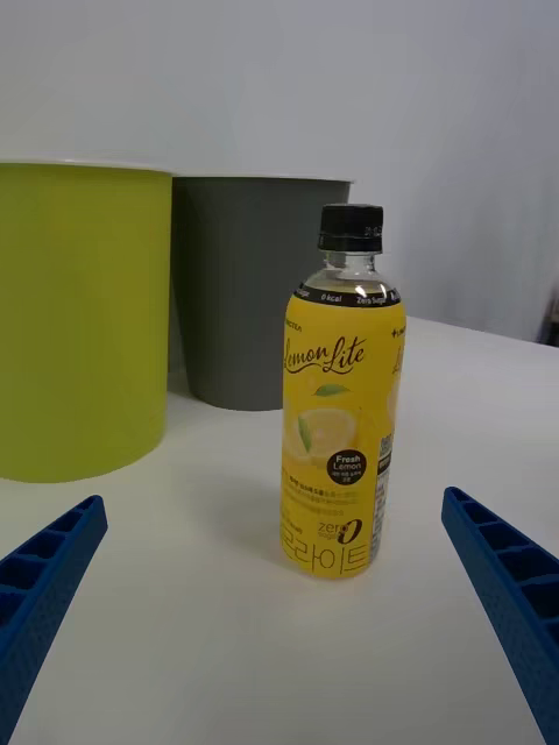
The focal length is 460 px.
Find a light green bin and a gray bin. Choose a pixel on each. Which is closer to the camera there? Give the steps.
Light green bin: pixel (73, 313), depth ~ 31.0 cm
Gray bin: pixel (250, 285), depth ~ 42.9 cm
Comparison: 31.0 < 42.9
Closer: light green bin
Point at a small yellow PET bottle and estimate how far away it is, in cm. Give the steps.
Position in the image: (340, 403)
Opposite edges: (283, 390), (397, 393)
Apparent span = sqrt((397 - 283)**2 + (393 - 390)**2) = 114 px
Real span ~ 6.0 cm
Depth = focal length * real span / apparent span = 460 * 6.0 / 114 = 24.2 cm
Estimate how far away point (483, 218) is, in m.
1.02
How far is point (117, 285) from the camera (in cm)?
32.0
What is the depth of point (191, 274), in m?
0.44
